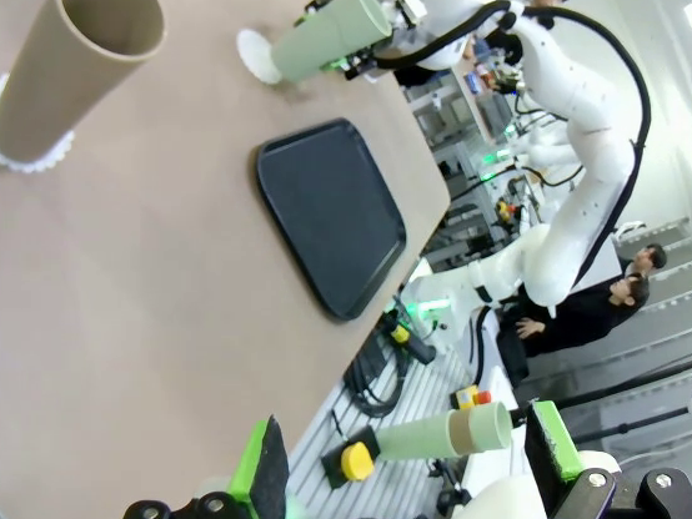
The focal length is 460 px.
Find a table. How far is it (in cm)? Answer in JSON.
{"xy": [144, 326], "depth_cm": 34.9}
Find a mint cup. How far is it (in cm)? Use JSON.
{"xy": [331, 34], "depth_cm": 57.3}
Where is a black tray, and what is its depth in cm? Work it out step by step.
Position in the image: (329, 216)
Opposite edges: (295, 134), (375, 294)
Apparent size = sqrt((375 - 295)^2 + (294 - 134)^2) = 179 px
Physical size: about 26.6 cm
Depth = focal length * physical size / apparent size = 460 * 26.6 / 179 = 68.4 cm
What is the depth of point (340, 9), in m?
0.553
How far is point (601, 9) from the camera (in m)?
4.093
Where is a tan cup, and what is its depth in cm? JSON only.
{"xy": [75, 58], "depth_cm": 19.7}
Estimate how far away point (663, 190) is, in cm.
476.4
